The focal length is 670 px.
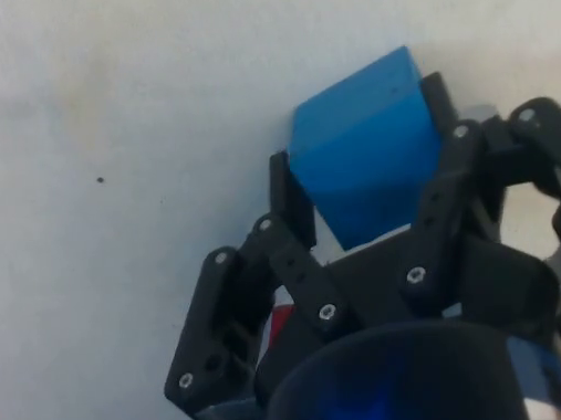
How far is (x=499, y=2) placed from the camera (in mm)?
249

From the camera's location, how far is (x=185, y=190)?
298 millimetres

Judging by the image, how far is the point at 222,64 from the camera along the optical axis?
26.8 cm

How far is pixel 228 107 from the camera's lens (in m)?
0.277

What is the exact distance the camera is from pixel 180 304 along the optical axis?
1.087 feet

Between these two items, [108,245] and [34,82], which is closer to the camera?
[34,82]

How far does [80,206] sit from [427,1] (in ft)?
0.562

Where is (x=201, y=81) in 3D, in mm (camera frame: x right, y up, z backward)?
(-31, 51, -272)

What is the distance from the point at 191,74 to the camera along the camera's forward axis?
0.271 metres

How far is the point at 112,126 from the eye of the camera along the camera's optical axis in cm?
28.5

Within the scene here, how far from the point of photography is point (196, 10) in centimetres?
25.8

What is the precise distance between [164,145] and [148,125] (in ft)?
0.035

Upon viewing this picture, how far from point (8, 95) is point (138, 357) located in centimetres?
14.8

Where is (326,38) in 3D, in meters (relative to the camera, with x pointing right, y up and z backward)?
(0.018, 0.065, -0.260)

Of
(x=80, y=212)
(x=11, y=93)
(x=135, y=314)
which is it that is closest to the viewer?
(x=11, y=93)

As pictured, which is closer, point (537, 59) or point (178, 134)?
point (537, 59)

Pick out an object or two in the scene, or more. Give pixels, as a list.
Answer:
- blue cube [364,146]

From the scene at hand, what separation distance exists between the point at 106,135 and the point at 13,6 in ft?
0.195
